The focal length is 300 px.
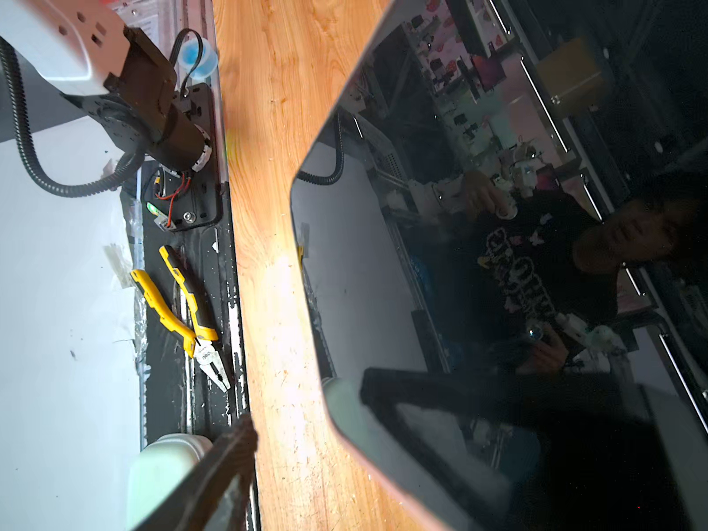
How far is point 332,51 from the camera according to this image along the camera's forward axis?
0.403 metres

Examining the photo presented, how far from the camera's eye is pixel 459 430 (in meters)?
0.066

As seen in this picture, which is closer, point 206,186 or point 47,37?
point 47,37

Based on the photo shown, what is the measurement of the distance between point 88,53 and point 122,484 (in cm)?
39.0

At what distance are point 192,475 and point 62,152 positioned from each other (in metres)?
0.574

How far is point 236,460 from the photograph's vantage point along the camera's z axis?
81 millimetres

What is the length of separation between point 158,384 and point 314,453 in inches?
7.61

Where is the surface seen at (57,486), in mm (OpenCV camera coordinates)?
(-328, 229, 340)

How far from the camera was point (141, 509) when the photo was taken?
275 mm

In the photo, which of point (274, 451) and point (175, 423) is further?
point (175, 423)

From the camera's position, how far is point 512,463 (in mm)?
54

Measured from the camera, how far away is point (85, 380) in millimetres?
360

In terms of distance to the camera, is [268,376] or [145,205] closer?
[268,376]

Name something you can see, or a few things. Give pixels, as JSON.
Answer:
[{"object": "black shiny phone", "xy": [540, 230]}]

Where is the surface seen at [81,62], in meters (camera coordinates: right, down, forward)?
(-0.209, -0.146, 0.227)

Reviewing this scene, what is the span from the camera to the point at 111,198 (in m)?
0.407

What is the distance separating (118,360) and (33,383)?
114 mm

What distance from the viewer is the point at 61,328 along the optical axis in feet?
1.245
